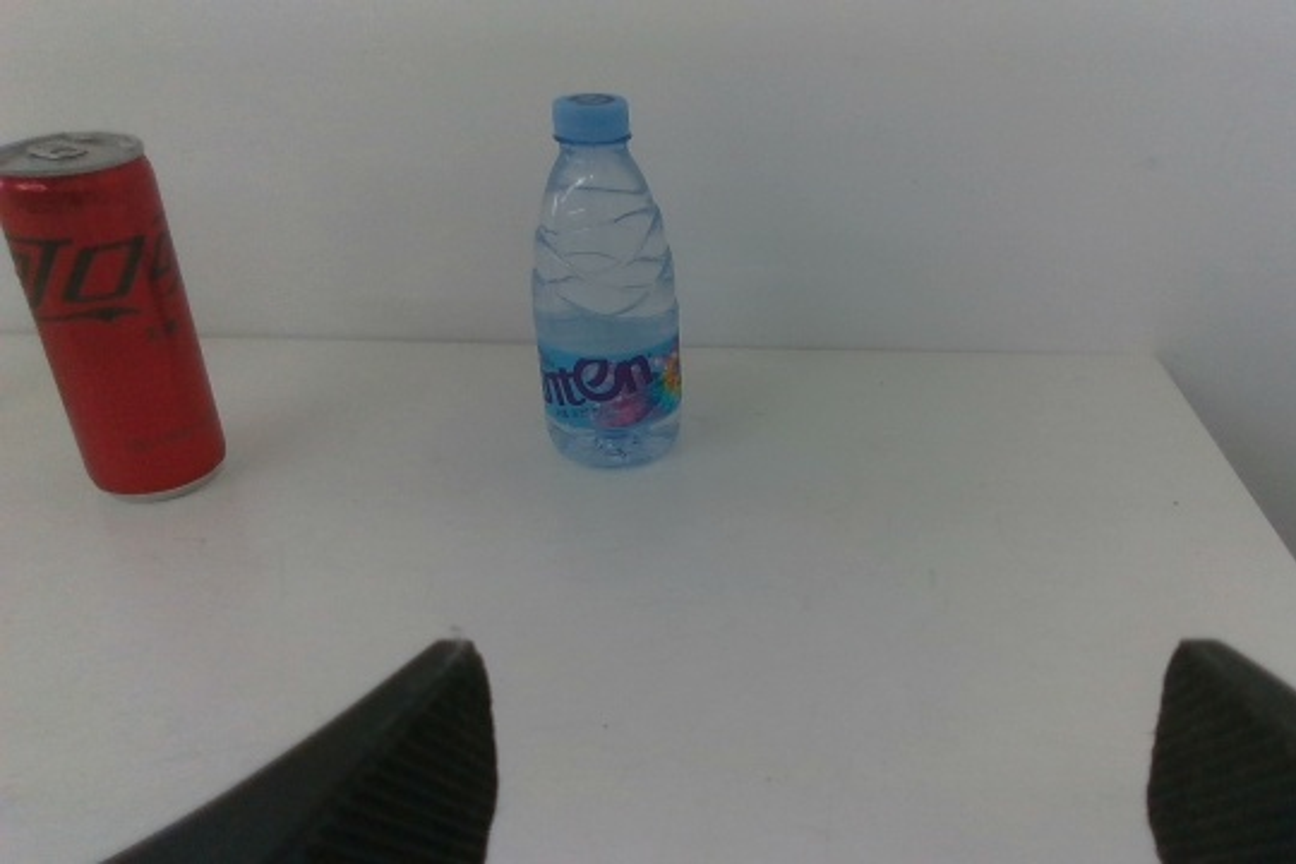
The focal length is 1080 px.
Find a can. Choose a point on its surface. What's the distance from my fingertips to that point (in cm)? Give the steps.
Where the fingertips would meet: at (819, 730), depth ~ 11.9 cm
Can: at (111, 310), depth ~ 44.5 cm
Ahead = object depth - fingertip depth = 44.5 - 11.9 = 32.6 cm
Right of the fingertips ~ -26.9 cm
Down from the fingertips ~ -8.4 cm
Straight-line distance = sqrt(ahead**2 + right**2 + down**2) = sqrt(32.6**2 + (-26.9)**2 + (-8.4)**2) = 43.1 cm
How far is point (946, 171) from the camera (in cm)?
60.3
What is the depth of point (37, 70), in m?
0.588
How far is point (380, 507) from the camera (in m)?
0.488
